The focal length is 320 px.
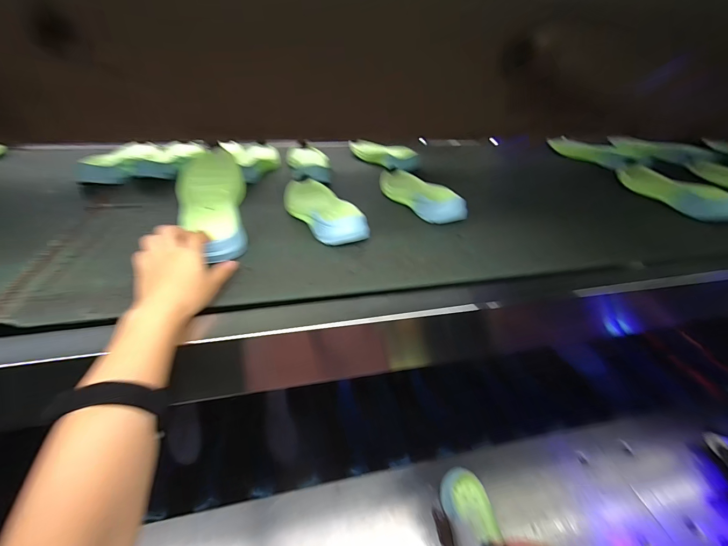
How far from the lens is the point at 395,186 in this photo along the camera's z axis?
2.200 ft

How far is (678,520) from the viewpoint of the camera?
0.589 metres

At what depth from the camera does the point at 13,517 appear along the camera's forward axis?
0.186 meters

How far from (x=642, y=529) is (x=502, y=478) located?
0.238 meters

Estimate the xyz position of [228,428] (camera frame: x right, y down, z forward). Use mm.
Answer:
(-280, 320, 671)

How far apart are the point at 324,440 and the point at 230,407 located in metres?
0.214

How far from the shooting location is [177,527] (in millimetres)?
536

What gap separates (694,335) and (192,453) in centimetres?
153.7

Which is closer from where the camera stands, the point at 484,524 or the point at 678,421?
the point at 484,524

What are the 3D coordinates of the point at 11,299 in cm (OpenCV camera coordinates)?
(-40.8, 3.0, 37.5)

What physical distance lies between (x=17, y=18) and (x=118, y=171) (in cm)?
29.0

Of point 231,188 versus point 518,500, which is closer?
point 231,188

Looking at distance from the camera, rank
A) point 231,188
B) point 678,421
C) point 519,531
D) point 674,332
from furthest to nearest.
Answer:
point 674,332, point 678,421, point 519,531, point 231,188

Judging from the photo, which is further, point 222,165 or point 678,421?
point 678,421

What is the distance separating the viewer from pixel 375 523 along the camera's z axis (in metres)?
0.558

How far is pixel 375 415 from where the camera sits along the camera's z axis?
748mm

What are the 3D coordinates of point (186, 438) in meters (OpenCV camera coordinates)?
(-0.371, 0.347, 0.678)

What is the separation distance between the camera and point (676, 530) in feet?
1.899

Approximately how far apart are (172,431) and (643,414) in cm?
105.5

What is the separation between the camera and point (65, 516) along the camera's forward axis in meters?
0.188

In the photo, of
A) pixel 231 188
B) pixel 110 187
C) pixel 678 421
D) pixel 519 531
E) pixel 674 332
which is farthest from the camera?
pixel 674 332

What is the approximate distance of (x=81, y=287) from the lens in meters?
0.406

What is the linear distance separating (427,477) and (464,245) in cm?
44.3
